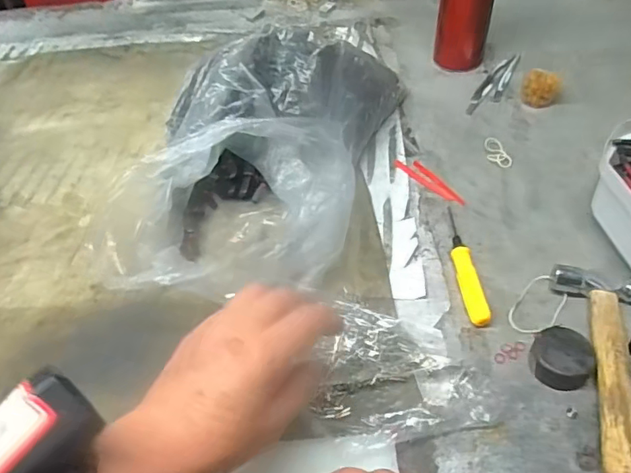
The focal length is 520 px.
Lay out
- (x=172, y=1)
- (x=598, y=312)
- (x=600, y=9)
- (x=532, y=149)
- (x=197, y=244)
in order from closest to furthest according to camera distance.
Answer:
(x=598, y=312) < (x=197, y=244) < (x=532, y=149) < (x=600, y=9) < (x=172, y=1)

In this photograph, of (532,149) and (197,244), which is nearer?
(197,244)

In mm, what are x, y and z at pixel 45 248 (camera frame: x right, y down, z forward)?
(-251, 11, 482)

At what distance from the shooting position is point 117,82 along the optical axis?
25.84 inches

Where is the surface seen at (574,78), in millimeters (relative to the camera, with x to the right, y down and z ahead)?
(296, -181, 592)

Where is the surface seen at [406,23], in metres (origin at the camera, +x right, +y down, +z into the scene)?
(0.124, -0.290, 0.707)

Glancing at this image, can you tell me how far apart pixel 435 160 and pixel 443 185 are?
0.04 meters

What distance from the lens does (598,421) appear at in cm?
33.0

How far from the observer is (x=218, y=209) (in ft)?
1.60

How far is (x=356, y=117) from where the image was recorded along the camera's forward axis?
0.50m

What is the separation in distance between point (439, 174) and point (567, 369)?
0.744ft

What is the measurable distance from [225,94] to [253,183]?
86mm

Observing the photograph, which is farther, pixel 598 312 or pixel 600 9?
pixel 600 9

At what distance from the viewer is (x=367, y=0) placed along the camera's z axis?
75.5 centimetres

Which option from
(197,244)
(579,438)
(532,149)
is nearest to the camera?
(579,438)

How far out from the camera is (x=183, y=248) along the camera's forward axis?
1.490ft

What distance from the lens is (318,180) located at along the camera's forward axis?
1.387 ft

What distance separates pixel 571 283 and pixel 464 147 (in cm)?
19.1

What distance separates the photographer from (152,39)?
72.6cm

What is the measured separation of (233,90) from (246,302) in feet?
0.87

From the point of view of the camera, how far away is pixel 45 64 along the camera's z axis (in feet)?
2.26

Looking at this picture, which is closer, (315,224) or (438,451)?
(438,451)

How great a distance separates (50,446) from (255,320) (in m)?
0.11
